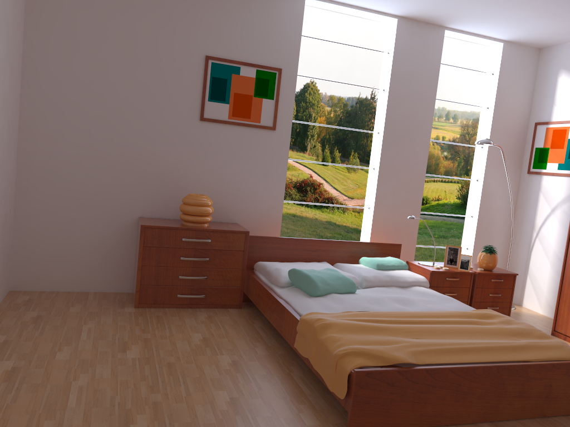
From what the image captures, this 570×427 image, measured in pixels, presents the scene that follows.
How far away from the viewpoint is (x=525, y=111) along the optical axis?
5018mm

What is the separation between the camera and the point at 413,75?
4561 mm

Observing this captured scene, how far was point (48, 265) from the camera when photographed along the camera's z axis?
12.4ft

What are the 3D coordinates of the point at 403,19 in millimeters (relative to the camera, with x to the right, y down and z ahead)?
(1073, -1751, 4456)

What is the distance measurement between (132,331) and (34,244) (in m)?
1.19

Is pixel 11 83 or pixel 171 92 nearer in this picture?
pixel 11 83

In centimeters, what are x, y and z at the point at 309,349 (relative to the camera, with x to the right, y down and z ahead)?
(13, 73, 264)

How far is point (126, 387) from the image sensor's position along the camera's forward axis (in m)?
2.41

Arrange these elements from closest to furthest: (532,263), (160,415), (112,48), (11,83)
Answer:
1. (160,415)
2. (11,83)
3. (112,48)
4. (532,263)

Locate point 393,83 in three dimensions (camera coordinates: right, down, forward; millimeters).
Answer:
(993, -1192, 4506)

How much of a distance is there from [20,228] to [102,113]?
1.06 metres

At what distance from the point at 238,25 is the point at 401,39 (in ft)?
4.96

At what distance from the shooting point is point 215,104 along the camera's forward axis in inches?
158

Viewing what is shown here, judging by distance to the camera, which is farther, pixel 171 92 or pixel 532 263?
pixel 532 263

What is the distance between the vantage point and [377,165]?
181 inches

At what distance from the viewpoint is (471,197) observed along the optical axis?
5.11 metres

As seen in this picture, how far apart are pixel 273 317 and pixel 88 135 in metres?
1.96

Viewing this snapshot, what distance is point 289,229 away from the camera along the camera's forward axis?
6.61 metres

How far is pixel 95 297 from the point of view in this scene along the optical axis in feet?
12.3

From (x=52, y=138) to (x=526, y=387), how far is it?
3490mm

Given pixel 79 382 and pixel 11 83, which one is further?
pixel 11 83

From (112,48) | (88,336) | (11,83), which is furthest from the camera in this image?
(112,48)

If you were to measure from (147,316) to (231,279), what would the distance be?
0.69 m
